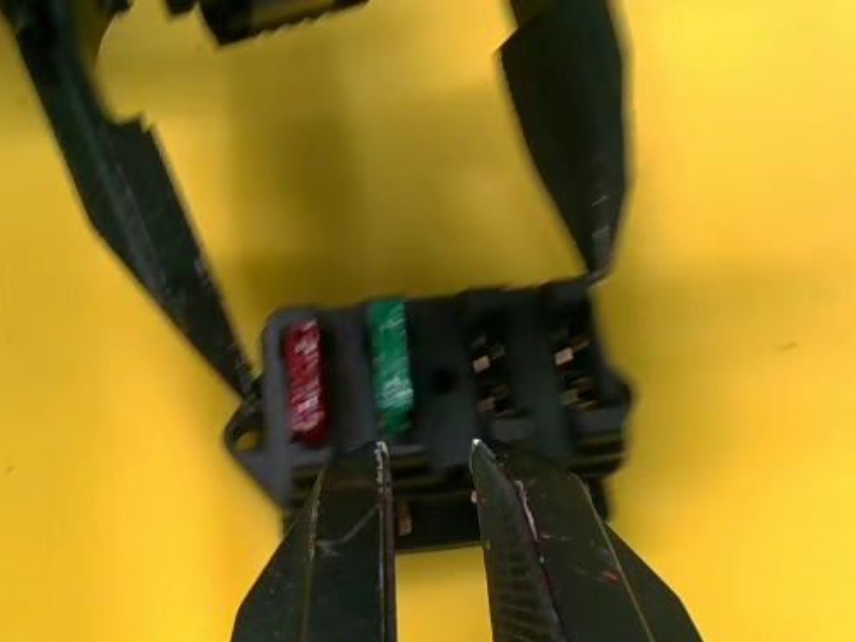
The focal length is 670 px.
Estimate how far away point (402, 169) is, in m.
0.170
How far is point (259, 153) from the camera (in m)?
0.171
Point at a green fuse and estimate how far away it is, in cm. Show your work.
Pixel: (385, 316)
Opposite edges: (385, 301), (397, 433)
Size in pixels = √((397 - 385)² + (433 - 301)²) = 133 px
Real size ≈ 2.6 cm
Distance from the camera = focal length · real size / size in pixels = 670 · 2.6 / 133 = 13.1 cm
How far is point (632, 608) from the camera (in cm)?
6.3
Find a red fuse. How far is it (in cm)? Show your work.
Pixel: (301, 335)
Opposite edges: (300, 323), (309, 443)
Size in pixels = √((309 - 300)² + (443 - 323)²) = 120 px
Real size ≈ 2.3 cm
Distance from the camera = focal length · real size / size in pixels = 670 · 2.3 / 120 = 12.8 cm
